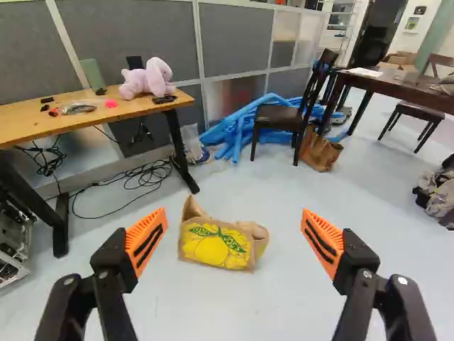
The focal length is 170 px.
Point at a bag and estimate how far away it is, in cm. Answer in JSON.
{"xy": [319, 153], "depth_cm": 156.3}
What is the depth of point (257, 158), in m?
1.77
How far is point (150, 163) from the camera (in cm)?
168.6
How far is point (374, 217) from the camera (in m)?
1.22
